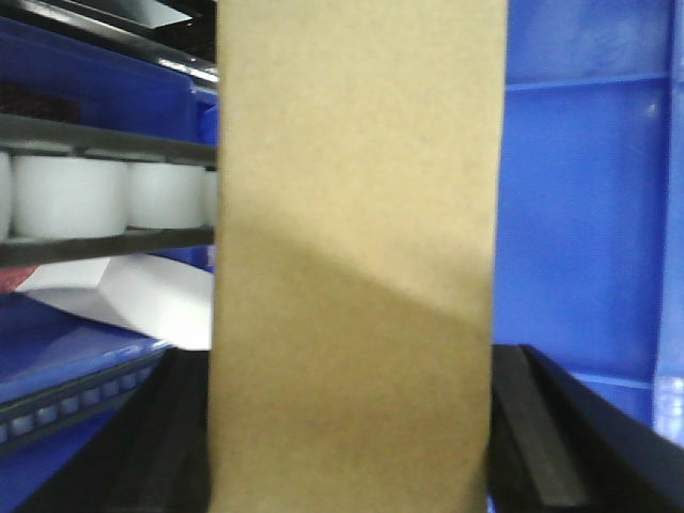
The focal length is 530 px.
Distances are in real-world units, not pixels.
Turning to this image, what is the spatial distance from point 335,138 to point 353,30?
0.058 feet

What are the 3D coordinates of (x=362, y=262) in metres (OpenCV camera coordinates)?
(0.003, 0.004, 0.086)

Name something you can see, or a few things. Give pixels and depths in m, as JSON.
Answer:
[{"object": "box", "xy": [358, 246], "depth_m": 0.086}]

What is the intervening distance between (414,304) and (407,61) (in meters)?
0.039

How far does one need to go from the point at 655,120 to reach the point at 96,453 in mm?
239

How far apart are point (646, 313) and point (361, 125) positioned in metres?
0.196

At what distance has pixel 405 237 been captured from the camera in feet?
0.281

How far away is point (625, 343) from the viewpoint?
231mm

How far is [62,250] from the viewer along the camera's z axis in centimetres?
14.3

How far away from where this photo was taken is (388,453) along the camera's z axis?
0.085 m

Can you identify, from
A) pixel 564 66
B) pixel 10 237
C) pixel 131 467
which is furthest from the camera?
pixel 564 66

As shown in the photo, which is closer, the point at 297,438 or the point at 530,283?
the point at 297,438

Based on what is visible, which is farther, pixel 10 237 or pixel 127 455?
pixel 10 237

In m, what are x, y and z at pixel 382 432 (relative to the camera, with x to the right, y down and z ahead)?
(0.006, 0.031, 0.086)

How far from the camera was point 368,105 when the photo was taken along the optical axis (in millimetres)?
85

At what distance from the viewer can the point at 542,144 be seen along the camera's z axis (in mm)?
248

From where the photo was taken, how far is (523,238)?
25.3 centimetres

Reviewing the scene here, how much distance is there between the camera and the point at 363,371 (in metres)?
0.087
